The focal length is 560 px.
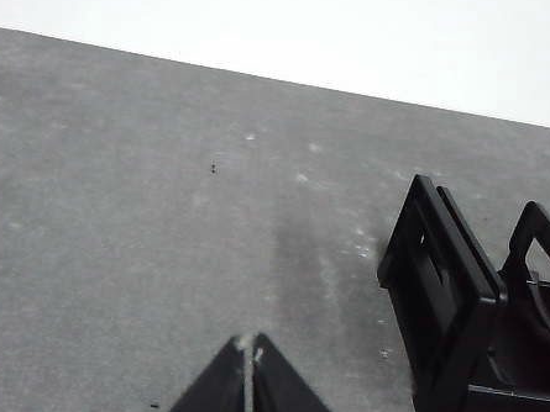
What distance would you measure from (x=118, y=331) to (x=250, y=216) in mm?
153

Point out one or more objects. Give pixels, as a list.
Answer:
- black rack [499,336]

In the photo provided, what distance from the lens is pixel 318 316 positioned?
332 millimetres

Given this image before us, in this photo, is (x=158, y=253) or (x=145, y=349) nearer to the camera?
(x=145, y=349)

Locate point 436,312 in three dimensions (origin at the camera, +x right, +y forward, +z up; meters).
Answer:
(0.083, 0.291, -0.055)

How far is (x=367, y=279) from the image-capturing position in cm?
37.4

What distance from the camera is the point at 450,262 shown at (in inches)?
10.91

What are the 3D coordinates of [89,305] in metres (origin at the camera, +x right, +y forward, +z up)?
(-0.101, 0.300, -0.054)

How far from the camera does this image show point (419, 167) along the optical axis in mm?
560

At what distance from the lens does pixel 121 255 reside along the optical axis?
1.127 ft

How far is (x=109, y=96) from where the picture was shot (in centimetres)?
56.5

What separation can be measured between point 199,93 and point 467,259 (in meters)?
0.424

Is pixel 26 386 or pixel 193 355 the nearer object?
pixel 26 386

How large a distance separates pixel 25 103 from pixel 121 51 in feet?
0.703

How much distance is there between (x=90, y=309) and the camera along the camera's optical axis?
0.979ft

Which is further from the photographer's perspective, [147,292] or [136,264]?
[136,264]

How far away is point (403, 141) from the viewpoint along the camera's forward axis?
61.4cm

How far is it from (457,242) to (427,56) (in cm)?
48.3
